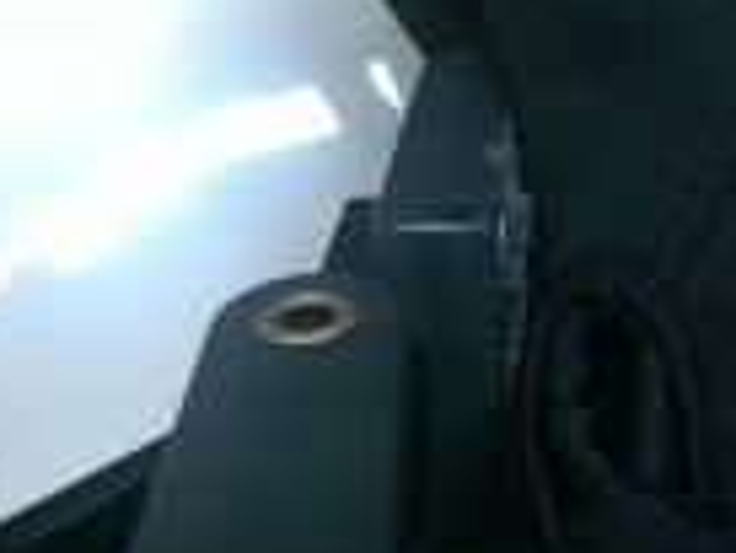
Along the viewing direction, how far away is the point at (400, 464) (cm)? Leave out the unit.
6.6

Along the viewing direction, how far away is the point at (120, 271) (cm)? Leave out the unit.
19.5

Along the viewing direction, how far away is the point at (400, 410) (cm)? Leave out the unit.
6.9

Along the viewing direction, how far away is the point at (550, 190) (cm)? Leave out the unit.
9.4

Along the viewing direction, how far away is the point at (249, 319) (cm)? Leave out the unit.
7.9

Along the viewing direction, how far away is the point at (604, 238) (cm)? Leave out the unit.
9.1

